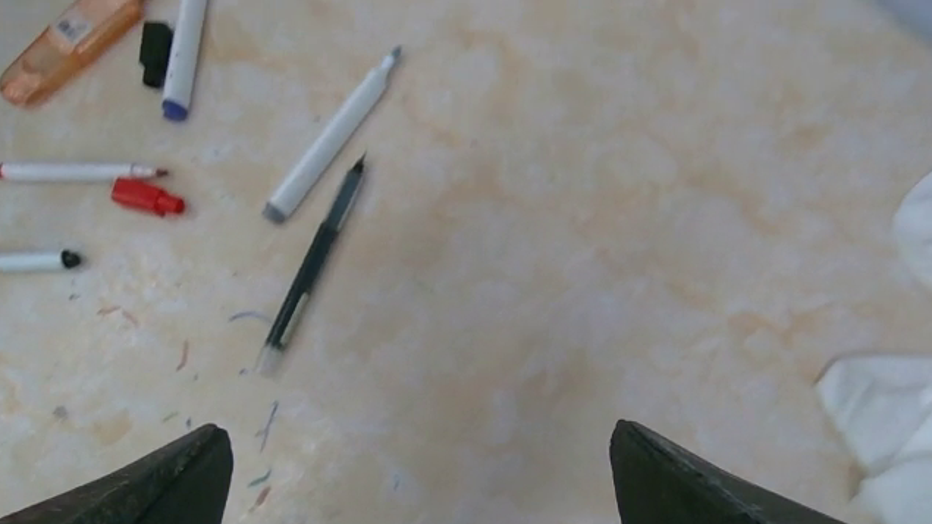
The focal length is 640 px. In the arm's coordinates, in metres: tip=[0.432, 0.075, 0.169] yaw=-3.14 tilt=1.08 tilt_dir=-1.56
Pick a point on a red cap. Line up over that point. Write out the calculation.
Red cap: at (137, 194)
Going straight down, the gripper lands at: (428, 465)
Error right in the image ≈ -0.146 m
Error up in the image ≈ 0.130 m
Image right, in the arm's axes = (cos(yaw), sin(yaw)) = (cos(-3.14), sin(-3.14)) = (-1.000, -0.002)
Image up, in the arm's axes = (-sin(yaw), cos(yaw)) = (0.002, -1.000)
Move = error right × image right + error up × image up = -0.146 × (-1.000, -0.002) + 0.130 × (0.002, -1.000) = (0.146, -0.130) m
New position = tip + move = (0.432, 0.075) + (0.146, -0.130) = (0.578, -0.055) m
Length of the move = √(0.146² + (-0.130)²) = 0.195 m
Lined up to begin with (within 0.02 m)? 0.195 ≥ 0.02, so no
